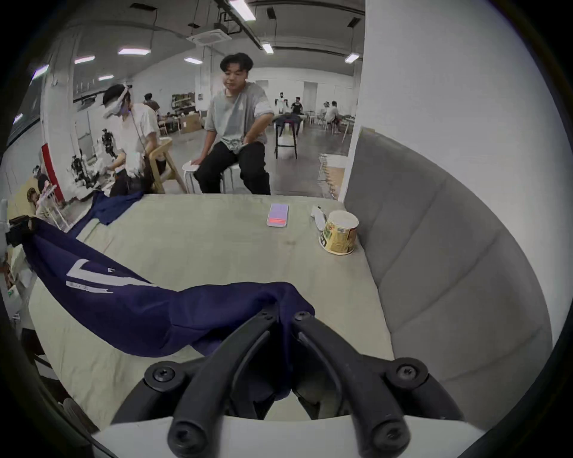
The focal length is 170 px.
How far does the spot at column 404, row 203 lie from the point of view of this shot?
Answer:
352mm.
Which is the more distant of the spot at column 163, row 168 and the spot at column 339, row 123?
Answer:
The spot at column 339, row 123.
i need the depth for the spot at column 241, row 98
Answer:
901mm.
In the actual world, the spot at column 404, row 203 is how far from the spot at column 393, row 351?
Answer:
386mm.
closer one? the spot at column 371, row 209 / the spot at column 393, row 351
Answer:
The spot at column 393, row 351.
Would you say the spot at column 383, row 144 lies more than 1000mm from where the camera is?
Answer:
No.
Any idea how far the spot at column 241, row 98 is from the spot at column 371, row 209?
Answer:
1074mm.
